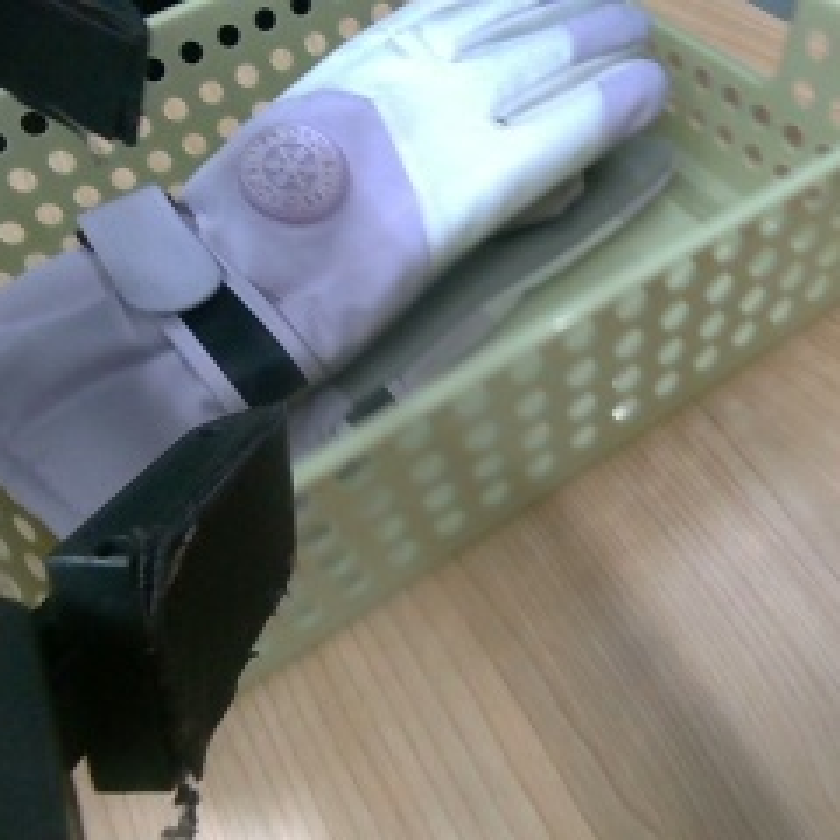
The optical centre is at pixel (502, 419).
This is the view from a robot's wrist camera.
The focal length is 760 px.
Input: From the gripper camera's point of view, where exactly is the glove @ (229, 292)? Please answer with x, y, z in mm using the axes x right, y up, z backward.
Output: (-73, 34, -203)
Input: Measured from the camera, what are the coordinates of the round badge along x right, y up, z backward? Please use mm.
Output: (-59, 73, -218)
